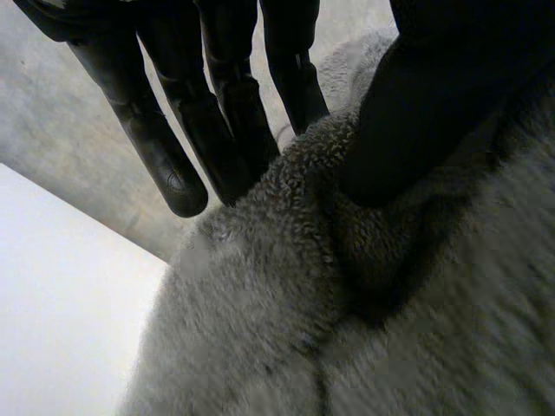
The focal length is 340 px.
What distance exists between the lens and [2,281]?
331mm

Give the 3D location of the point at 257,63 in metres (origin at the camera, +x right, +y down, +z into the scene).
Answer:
(-0.029, -0.200, 0.459)

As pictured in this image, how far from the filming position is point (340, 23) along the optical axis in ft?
1.54

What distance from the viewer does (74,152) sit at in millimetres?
440

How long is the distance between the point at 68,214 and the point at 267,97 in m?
0.30

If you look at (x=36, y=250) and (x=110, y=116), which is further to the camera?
(x=110, y=116)

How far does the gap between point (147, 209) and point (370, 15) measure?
41.3 cm

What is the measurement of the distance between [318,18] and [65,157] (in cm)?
38.5

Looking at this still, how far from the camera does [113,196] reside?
0.46m

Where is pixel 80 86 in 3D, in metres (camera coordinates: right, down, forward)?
(-0.251, -0.158, 0.427)

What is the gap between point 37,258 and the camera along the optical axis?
36.1 centimetres

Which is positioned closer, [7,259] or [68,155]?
[7,259]

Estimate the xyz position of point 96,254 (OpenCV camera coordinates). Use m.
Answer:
(-0.217, 0.052, 0.404)

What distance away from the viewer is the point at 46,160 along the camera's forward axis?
43.6 centimetres

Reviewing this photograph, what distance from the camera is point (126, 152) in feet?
1.48

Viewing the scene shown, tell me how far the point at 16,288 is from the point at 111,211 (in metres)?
0.15

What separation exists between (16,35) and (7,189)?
18.6 centimetres

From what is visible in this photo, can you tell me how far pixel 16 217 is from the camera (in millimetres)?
383

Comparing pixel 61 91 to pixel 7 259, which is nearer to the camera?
pixel 7 259

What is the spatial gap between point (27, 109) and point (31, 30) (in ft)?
0.31

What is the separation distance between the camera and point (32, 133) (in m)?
0.43
